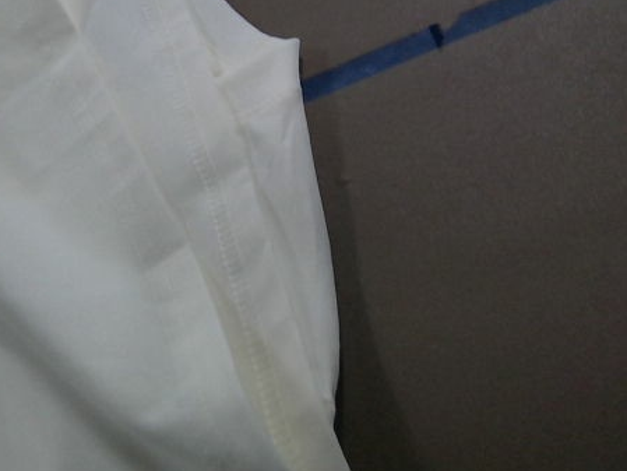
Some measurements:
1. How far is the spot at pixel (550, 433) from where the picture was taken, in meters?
0.194 m.
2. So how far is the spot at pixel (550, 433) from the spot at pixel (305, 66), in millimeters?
156 mm.
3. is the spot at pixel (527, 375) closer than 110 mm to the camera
Nope.
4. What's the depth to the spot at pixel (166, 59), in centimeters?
26.6 cm.
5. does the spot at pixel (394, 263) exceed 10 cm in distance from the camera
Yep.
